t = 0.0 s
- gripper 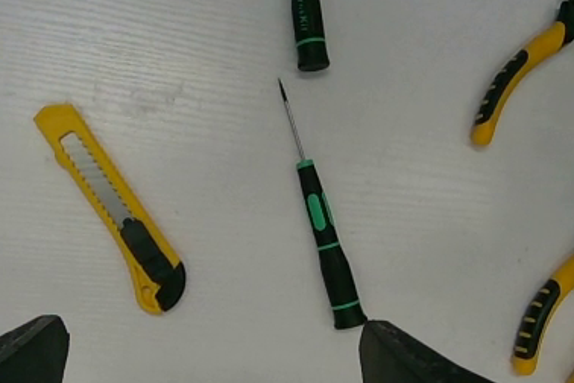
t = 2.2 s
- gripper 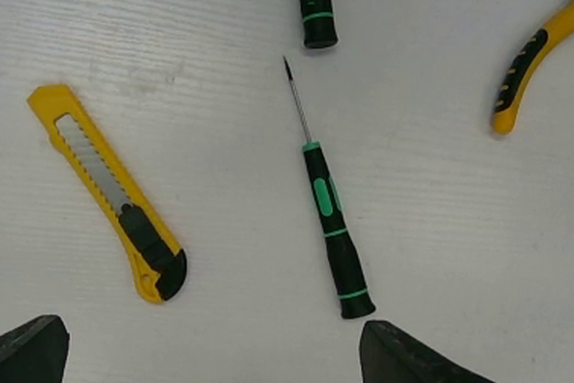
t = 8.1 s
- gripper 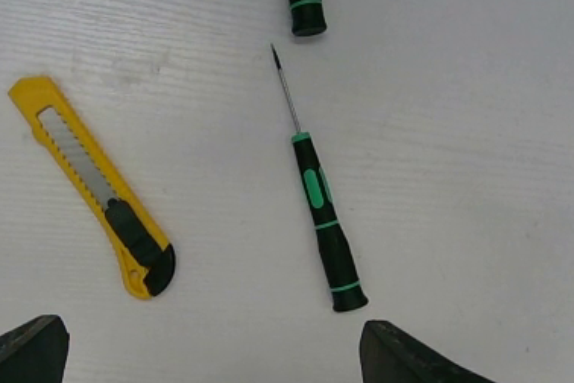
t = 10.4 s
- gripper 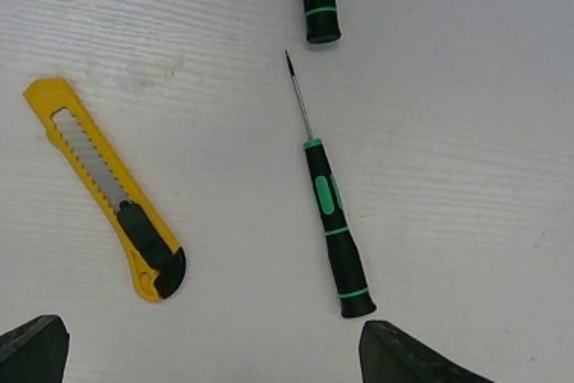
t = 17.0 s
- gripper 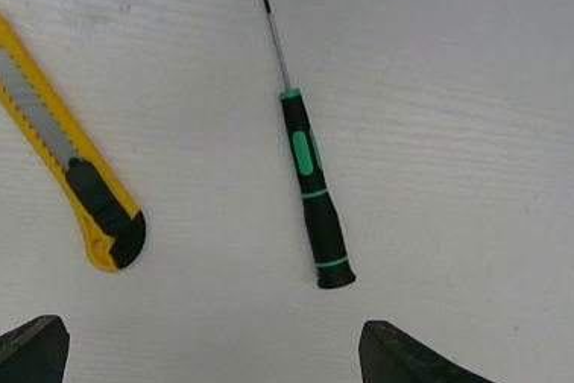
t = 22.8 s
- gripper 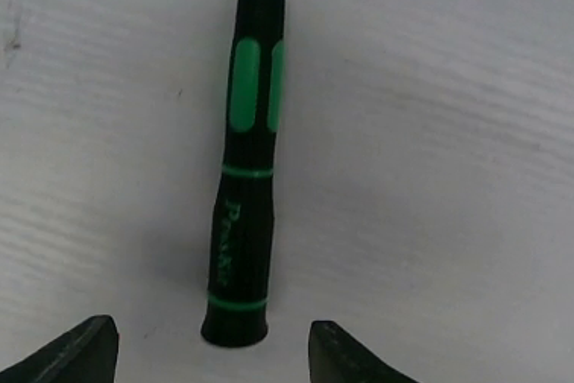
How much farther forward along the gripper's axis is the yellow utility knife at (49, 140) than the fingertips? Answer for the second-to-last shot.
I'd say 12.9 cm.
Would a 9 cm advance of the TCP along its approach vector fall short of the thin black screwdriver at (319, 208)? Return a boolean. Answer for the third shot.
True
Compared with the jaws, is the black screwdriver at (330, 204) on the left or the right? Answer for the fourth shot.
My answer: right.
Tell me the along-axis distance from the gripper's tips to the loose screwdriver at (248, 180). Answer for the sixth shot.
Roughly 2.5 cm.
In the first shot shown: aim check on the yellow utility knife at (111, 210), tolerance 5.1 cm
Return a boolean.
False
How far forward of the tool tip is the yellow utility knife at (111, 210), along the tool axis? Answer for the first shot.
14.8 cm ahead.
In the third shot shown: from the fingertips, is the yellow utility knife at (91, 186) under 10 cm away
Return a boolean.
False
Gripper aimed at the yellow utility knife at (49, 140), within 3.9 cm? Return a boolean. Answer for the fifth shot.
False
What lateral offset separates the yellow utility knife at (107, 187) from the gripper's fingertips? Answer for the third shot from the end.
For the yellow utility knife at (107, 187): 6.1 cm to the left.
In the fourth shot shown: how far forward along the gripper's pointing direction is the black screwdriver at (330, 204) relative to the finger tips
I'd say 14.1 cm.
